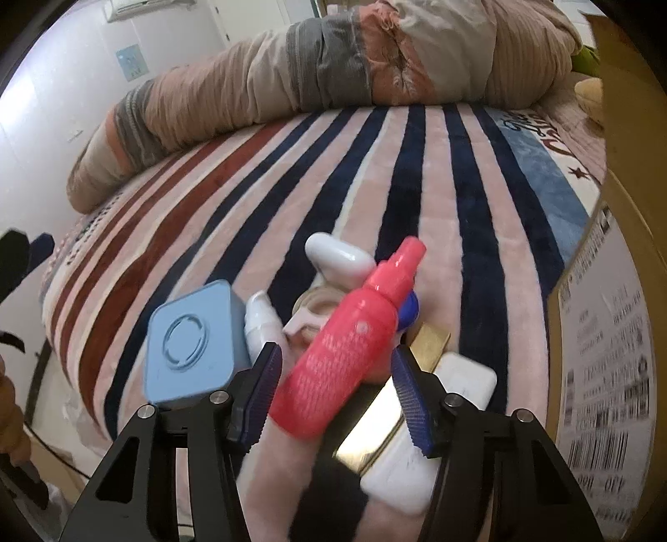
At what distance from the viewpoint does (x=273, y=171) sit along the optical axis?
31.5cm

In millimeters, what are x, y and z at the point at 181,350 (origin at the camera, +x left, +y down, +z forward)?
(98, 42, 140)

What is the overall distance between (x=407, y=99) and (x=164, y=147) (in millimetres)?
641

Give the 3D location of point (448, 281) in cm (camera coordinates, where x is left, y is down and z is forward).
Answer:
(-7.8, -0.2, 16.1)

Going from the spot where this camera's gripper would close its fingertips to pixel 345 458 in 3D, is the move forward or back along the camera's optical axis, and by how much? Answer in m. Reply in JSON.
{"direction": "back", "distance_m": 0.030}

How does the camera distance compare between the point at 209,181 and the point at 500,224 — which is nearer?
the point at 500,224

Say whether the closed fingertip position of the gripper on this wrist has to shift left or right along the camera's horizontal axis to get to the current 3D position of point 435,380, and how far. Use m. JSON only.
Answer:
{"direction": "right", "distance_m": 0.036}

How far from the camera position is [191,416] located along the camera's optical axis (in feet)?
0.20

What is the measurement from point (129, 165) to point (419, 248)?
2.755 ft

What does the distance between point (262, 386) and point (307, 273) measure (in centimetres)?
11.6

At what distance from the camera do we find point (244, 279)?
0.20m

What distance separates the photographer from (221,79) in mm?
372

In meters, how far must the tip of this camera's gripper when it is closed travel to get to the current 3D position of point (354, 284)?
0.04

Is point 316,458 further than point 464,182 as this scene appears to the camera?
No

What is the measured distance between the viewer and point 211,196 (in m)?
0.31

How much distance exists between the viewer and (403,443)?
97mm

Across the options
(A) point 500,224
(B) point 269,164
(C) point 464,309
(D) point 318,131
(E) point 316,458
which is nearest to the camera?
(E) point 316,458

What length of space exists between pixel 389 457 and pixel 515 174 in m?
0.30

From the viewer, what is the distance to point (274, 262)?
0.21 meters

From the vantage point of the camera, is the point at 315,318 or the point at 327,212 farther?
the point at 327,212

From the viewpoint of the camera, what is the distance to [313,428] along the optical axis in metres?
0.11

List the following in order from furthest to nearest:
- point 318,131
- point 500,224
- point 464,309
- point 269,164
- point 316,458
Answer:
point 318,131, point 269,164, point 500,224, point 464,309, point 316,458

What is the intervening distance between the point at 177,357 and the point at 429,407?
147 mm

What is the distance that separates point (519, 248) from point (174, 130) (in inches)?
28.34

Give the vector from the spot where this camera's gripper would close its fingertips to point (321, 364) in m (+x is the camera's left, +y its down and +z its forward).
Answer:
(0.007, -0.001, -0.019)

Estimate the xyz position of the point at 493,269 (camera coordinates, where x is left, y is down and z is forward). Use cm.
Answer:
(-11.4, -1.1, 15.8)

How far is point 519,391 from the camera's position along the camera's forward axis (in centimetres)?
10.8
